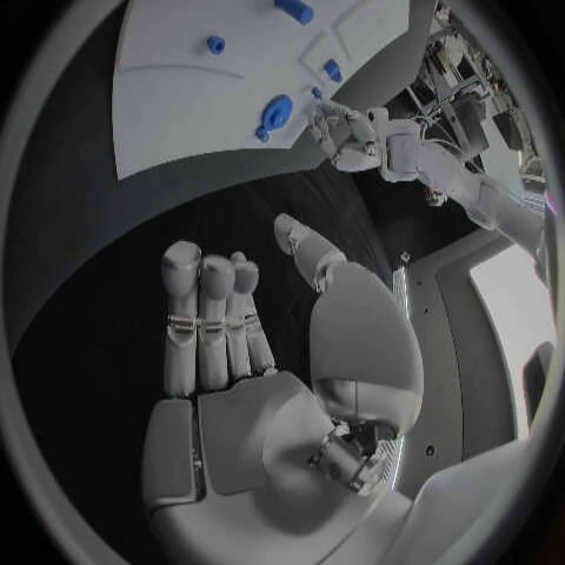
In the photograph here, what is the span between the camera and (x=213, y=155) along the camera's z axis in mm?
223

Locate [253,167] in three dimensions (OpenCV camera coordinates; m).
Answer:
(-0.060, -0.224, 0.348)

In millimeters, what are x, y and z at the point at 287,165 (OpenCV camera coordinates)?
(33, -315, 481)

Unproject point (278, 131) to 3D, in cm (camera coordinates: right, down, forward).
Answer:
(0.1, -25.2, 27.4)

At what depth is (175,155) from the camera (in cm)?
16.2

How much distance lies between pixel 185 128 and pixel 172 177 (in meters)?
0.073

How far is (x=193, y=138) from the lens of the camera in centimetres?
16.1

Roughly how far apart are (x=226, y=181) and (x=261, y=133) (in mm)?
129

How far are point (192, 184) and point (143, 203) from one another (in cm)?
9.3

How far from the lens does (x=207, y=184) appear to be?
27.3cm

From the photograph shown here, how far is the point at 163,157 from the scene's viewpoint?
147mm

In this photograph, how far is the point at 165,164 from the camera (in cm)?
16.1

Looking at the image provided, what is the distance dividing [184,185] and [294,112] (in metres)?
0.240

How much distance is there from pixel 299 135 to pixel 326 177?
4.732ft

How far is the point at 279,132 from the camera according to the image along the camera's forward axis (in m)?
0.279

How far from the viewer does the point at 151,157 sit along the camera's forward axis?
13.1cm

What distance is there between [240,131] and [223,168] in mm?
79

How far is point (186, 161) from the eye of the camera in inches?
7.43
